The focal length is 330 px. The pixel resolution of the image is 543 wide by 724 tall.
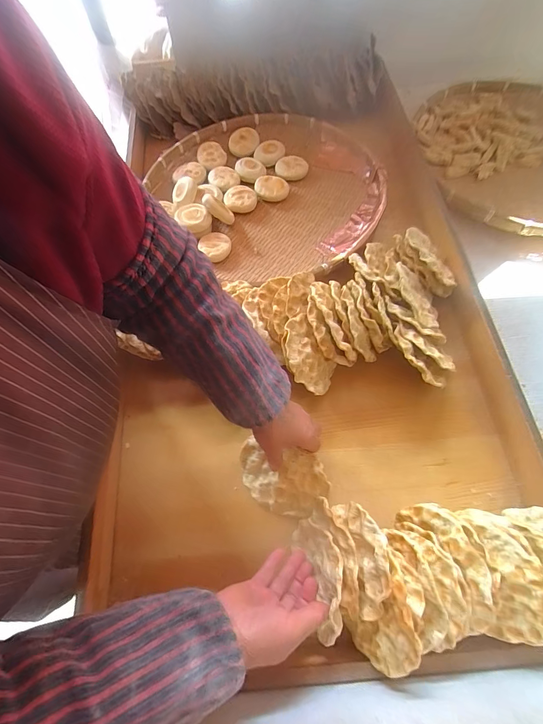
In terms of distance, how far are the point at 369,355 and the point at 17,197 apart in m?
0.48

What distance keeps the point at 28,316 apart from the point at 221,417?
1.237 ft

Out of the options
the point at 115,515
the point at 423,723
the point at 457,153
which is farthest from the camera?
the point at 457,153

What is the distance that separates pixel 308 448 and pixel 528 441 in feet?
1.02

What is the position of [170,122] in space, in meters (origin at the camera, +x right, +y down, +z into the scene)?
(-0.238, -0.558, 0.771)

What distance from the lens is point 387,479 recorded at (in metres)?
0.51

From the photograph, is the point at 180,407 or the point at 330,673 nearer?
the point at 330,673

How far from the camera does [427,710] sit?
0.31 meters

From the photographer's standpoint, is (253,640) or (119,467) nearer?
(253,640)

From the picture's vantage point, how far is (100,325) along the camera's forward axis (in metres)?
0.24

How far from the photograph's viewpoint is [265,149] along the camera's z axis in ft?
2.55

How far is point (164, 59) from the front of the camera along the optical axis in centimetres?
85.9

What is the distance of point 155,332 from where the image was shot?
355 mm

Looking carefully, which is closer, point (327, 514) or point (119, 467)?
point (327, 514)

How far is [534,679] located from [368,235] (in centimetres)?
65.3

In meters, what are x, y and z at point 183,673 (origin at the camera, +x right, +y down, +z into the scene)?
(-0.072, 0.252, 0.264)

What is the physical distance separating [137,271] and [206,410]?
296 millimetres

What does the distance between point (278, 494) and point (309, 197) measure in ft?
2.02

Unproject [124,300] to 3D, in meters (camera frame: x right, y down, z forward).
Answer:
(-0.151, -0.062, 0.333)

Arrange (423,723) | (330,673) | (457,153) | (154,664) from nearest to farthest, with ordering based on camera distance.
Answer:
(154,664) < (423,723) < (330,673) < (457,153)

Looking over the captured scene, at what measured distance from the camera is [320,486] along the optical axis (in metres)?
0.47

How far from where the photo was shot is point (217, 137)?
77.1cm

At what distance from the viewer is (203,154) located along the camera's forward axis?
2.486ft
